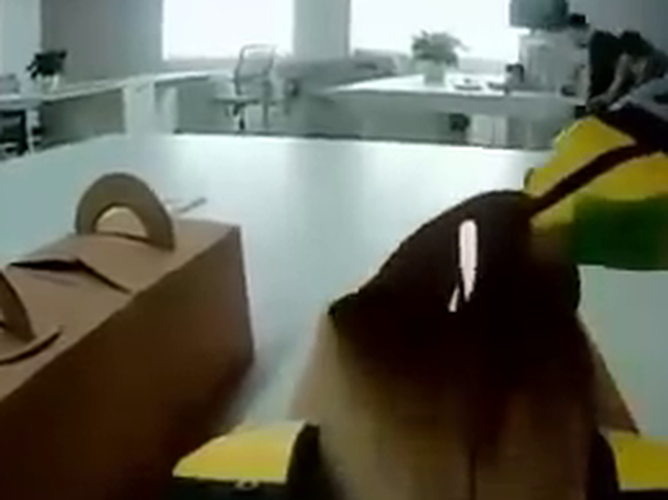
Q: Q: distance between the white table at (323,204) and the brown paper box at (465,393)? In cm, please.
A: roughly 49.5 cm
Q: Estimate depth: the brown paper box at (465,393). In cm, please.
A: roughly 13.6 cm
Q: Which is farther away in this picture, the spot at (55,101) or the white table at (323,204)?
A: the spot at (55,101)
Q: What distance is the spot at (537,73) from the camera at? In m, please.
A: roughly 2.482 m
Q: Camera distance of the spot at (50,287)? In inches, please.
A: roughly 8.3 in
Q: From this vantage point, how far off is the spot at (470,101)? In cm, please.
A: roughly 219.4 cm
